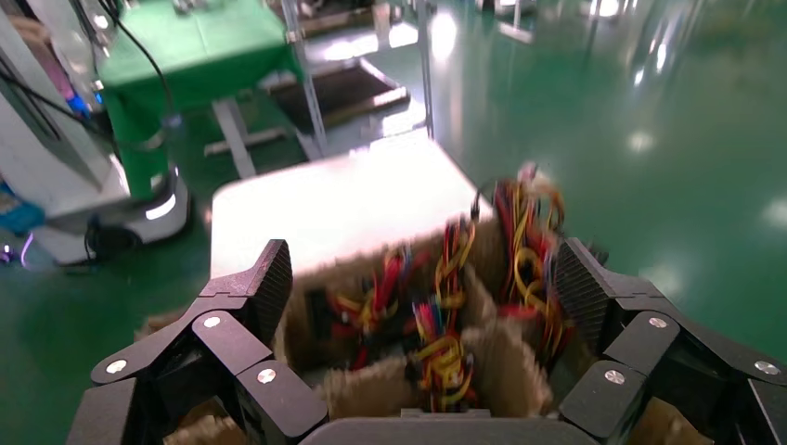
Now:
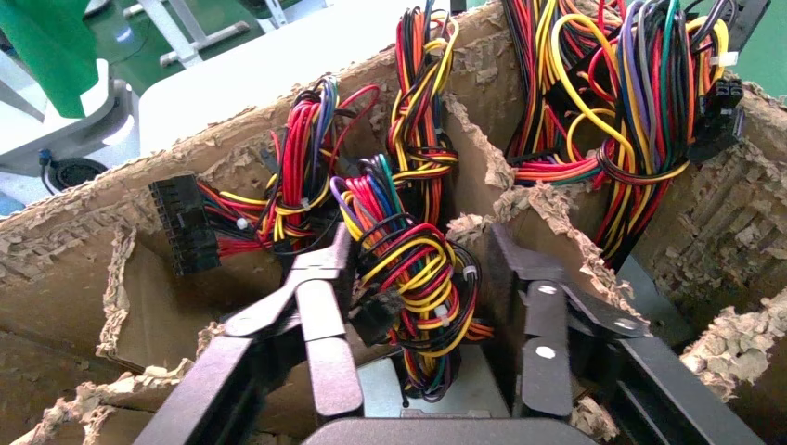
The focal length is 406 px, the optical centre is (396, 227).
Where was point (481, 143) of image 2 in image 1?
[481, 292]
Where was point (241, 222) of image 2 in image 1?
[344, 317]
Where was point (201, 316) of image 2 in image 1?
[301, 370]
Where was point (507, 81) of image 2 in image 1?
[498, 256]
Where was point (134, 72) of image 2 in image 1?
[181, 157]
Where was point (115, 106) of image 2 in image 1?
[165, 186]
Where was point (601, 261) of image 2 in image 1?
[537, 363]
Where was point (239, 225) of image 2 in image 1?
[343, 318]
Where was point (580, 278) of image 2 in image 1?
[523, 367]
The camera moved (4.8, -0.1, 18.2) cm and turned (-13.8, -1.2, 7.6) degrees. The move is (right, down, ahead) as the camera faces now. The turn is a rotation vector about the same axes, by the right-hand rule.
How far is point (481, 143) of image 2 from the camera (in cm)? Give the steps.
In image 1: (481, 292)
Lens distortion: small
Corrected for the turn = (481, 292) rotated by (13.8, 1.2, -7.6) degrees = (491, 182)
Disparity in y = 182 - 143 = 39 px
Pixels from centre = 182 - 227 = -45 px
Depth = (focal length * move down - pixels from centre * move ahead) / disparity = (406 * (-0.1) - (-45) * 18.2) / 39 = (-40.6 - (-819)) / 39 = 778.4 / 39 = 20.0 cm
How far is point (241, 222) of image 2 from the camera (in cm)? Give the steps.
In image 1: (344, 317)
Lens distortion: small
Corrected for the turn = (344, 317) rotated by (13.8, 1.2, -7.6) degrees = (359, 223)
Disparity in x = 359 - 241 = 118 px
Pixels from centre = 359 - 396 = -37 px
Depth = (focal length * move right - pixels from centre * move ahead) / disparity = (406 * 4.8 - (-37) * 18.2) / 118 = (1948.8 - (-673.4)) / 118 = 2622.2 / 118 = 22.2 cm
